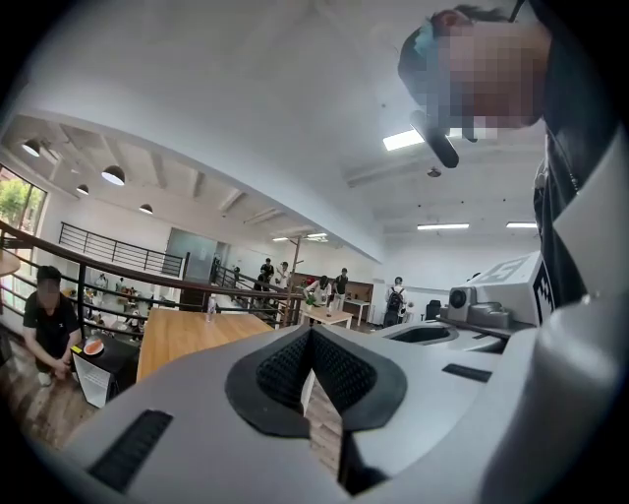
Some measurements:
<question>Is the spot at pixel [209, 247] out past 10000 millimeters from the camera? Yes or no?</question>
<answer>no</answer>
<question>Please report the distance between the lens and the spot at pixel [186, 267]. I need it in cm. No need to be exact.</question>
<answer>Approximately 440 centimeters.</answer>
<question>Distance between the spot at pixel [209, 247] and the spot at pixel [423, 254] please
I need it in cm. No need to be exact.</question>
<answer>About 766 centimeters apart.</answer>
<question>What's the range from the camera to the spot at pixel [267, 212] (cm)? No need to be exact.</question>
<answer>Roughly 481 centimeters from the viewpoint.</answer>
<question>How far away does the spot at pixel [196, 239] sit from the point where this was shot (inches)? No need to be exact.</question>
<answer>About 200 inches from the camera.</answer>
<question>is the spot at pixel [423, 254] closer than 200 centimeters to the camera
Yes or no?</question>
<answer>no</answer>
